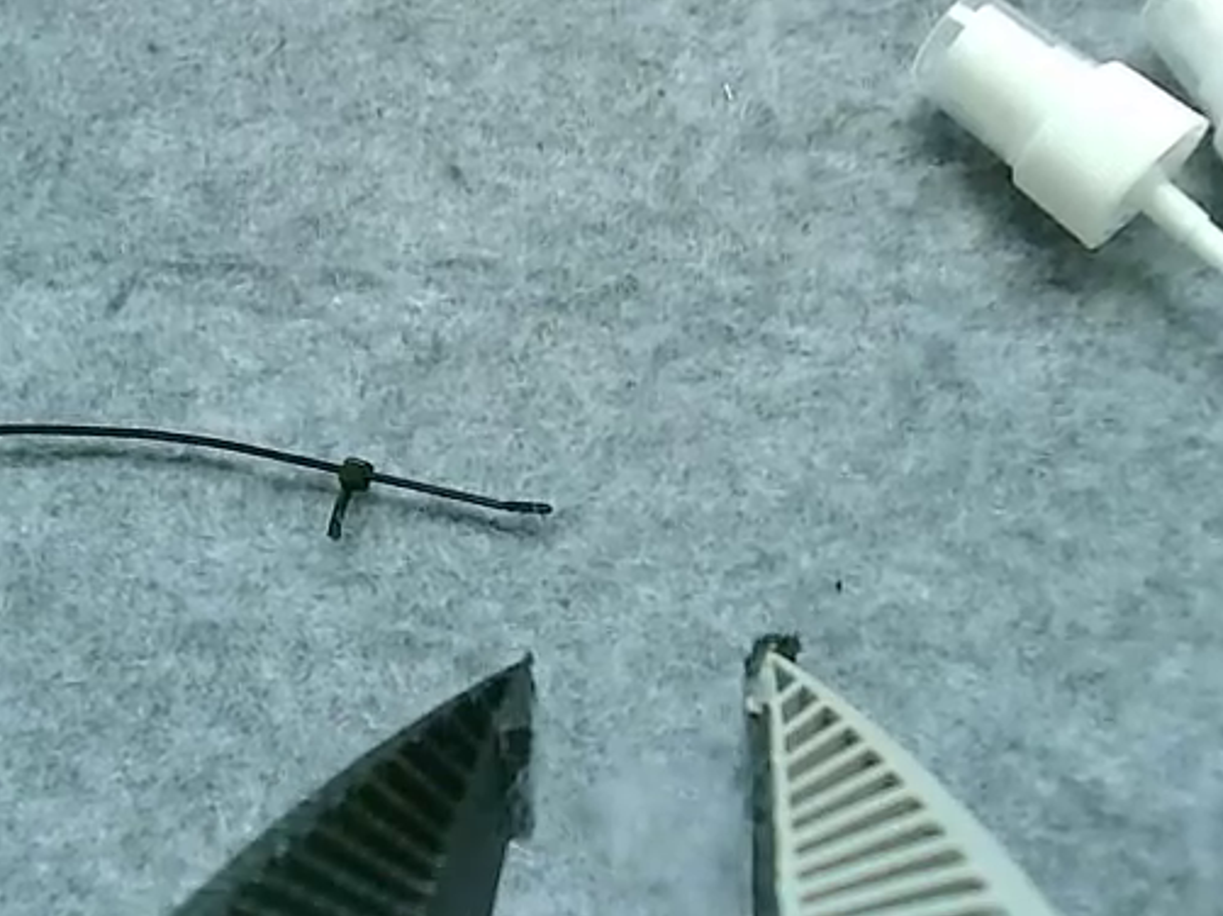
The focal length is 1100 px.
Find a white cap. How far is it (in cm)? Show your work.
Location: (1090, 135)
Edge pixels: (945, 15), (1153, 189)
Size in the image = √((1153 − 945)² + (189 − 15)²) = 271 px
Real size ≈ 4.3 cm
Distance from the camera = focal length × real size ÷ size in the image = 1100 × 4.3 ÷ 271 = 17.5 cm
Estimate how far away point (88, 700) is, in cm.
19.1
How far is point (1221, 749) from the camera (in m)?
0.16
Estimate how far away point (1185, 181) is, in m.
0.18
